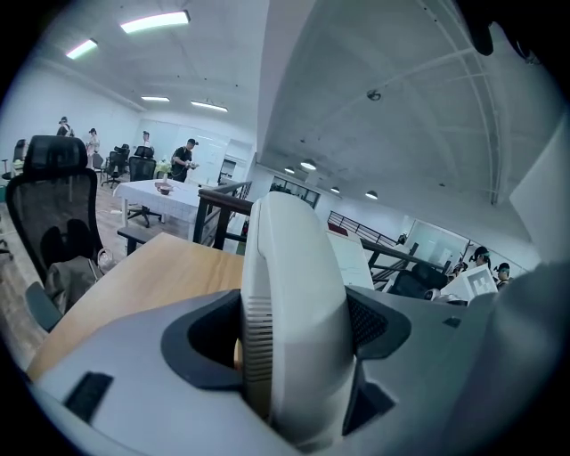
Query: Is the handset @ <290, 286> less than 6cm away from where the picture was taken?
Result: no
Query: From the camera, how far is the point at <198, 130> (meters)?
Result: Approximately 3.462m.
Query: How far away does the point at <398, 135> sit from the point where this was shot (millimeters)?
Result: About 2122mm.
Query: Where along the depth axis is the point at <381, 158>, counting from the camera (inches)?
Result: That's 128.8in.
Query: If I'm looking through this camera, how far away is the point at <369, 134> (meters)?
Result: Maybe 2.595m.
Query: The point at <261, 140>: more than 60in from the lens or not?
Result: yes
